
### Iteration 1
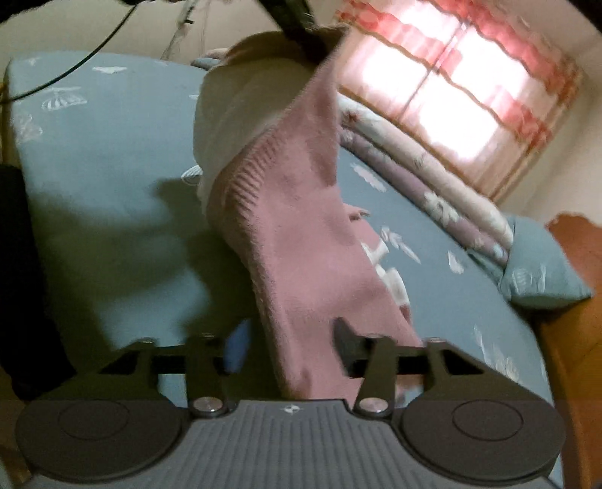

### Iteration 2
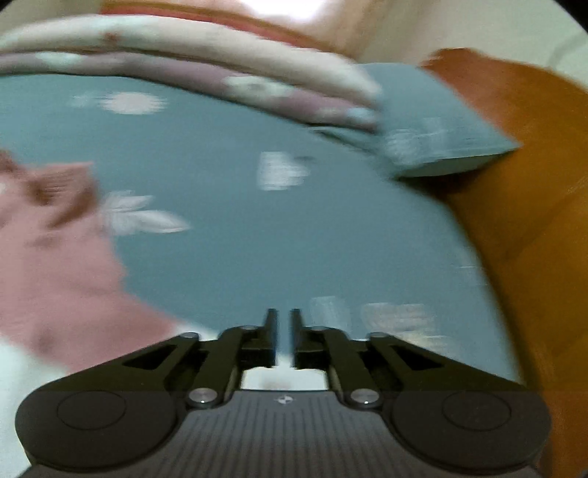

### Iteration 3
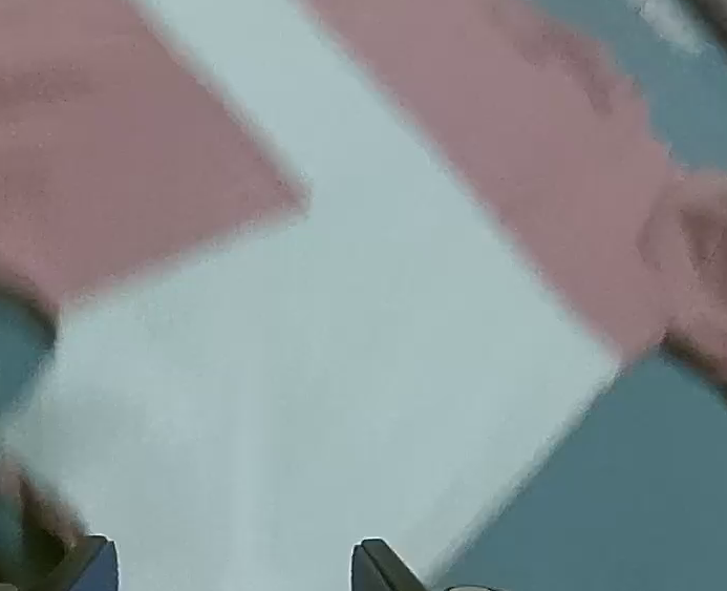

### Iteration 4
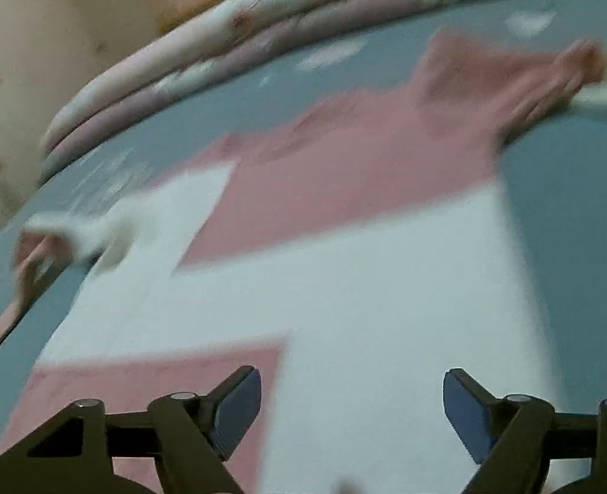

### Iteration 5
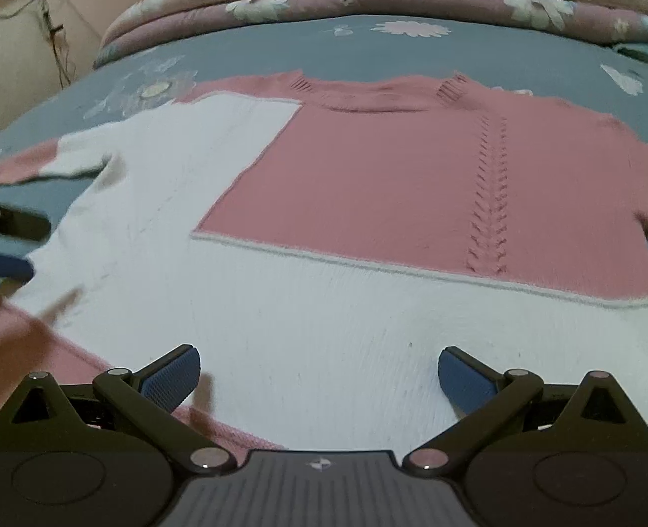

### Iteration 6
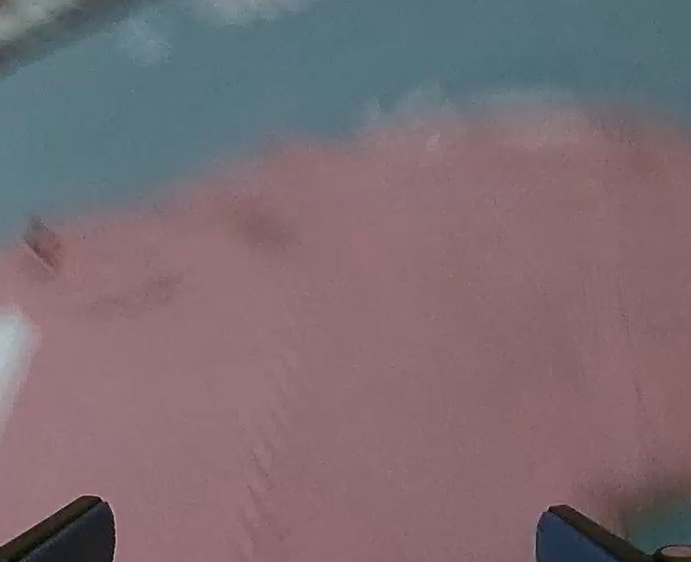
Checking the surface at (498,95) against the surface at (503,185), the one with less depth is the surface at (503,185).
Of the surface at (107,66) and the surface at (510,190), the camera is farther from the surface at (107,66).
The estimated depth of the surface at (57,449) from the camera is 288 mm.
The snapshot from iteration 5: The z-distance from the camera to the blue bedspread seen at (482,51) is 471 mm.
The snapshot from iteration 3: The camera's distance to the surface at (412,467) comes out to 276 mm.
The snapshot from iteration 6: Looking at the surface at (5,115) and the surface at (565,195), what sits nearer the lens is the surface at (565,195).
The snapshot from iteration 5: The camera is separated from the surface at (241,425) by 138 mm.
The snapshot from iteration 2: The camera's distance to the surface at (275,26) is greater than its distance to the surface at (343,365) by 1454 mm.
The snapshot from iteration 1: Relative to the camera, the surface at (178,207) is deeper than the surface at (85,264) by 114 mm.
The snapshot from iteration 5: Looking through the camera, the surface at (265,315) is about 176 mm away.
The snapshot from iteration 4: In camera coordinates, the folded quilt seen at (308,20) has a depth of 973 mm.
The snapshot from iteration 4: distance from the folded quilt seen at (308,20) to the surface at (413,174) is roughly 799 mm
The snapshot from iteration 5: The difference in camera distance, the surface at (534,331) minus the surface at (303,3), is -642 mm.
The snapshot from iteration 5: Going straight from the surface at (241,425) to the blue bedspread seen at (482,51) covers 586 mm.
